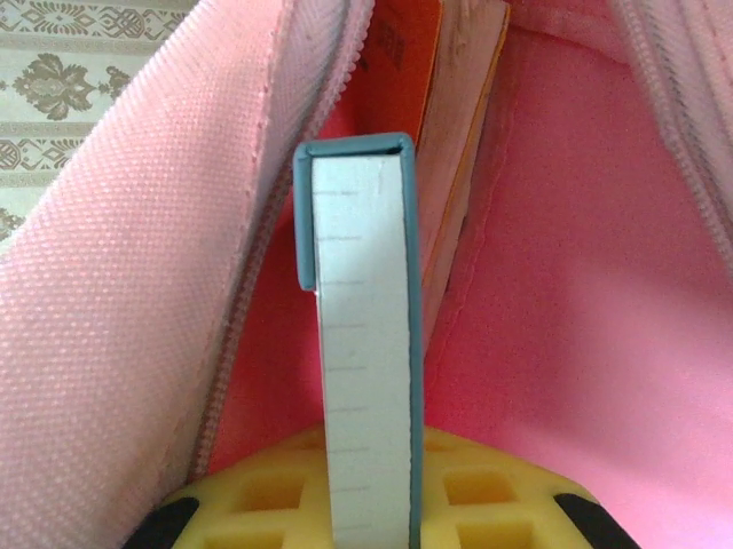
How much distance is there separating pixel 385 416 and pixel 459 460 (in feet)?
0.076

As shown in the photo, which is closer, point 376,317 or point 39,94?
point 376,317

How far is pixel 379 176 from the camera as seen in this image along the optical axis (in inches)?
2.19

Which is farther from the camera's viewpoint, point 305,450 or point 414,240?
point 305,450

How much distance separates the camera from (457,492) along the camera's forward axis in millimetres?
63

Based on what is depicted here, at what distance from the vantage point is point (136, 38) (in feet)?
1.623

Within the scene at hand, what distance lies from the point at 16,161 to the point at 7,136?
2.6 cm

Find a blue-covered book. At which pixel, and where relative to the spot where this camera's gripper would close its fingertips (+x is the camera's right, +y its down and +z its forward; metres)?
(361,286), offset (-0.002, -0.034, -0.037)

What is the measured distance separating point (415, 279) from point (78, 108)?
1.849 ft

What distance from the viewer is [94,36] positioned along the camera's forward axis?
48.1 centimetres

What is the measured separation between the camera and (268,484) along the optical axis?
0.070 m

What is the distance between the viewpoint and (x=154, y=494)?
62 mm

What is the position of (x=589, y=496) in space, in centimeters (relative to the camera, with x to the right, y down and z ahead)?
(3.1, 3.2, 6.3)

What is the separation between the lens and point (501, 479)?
7.0 cm

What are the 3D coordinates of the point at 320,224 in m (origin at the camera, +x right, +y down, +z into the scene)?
(-0.006, -0.006, 0.055)

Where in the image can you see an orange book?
(407, 57)

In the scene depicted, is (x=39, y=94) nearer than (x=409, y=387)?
No

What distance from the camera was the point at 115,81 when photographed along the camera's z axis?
19.35 inches
